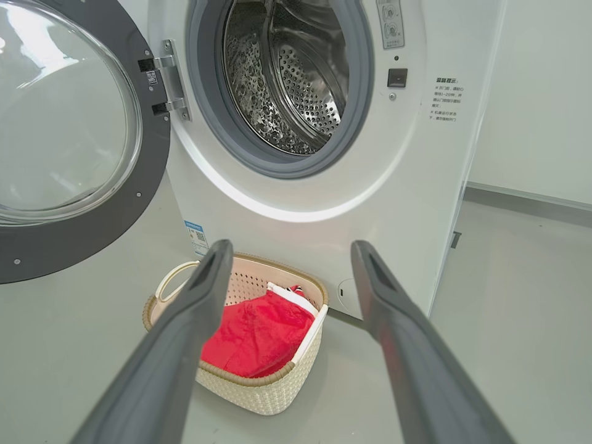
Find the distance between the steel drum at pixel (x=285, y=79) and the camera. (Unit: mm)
826
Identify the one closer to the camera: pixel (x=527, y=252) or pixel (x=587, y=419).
pixel (x=587, y=419)
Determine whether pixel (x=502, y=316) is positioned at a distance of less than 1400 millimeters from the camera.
Yes
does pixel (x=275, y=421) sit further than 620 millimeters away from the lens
No
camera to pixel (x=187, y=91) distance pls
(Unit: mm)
551
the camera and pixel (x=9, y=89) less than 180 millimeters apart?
No
